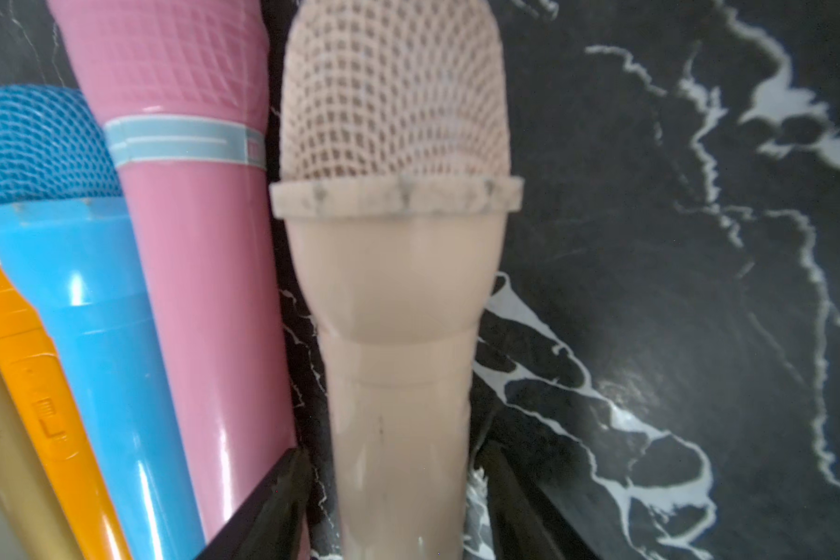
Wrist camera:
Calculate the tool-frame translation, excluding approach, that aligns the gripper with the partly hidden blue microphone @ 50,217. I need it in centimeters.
9.3 centimeters to the left, then 6.7 centimeters up

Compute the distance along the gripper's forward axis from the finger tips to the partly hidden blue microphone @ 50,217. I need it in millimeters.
16 millimeters

